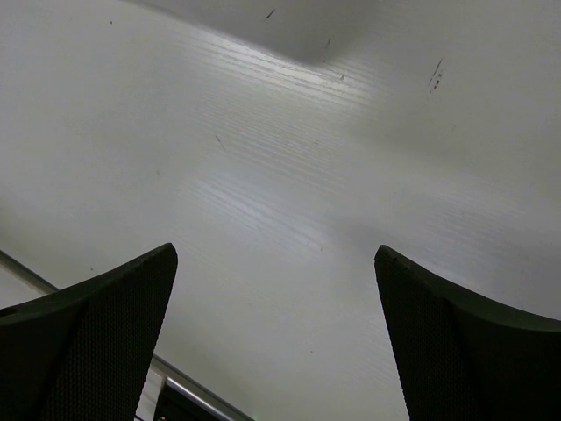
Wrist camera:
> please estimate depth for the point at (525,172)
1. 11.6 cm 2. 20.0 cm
2
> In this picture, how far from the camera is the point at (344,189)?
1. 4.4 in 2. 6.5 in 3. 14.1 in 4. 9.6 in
4
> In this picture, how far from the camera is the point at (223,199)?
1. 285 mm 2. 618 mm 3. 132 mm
1
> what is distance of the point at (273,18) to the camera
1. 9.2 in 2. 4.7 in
1
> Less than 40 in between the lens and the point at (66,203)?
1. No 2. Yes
2
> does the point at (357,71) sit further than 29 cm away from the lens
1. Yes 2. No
2
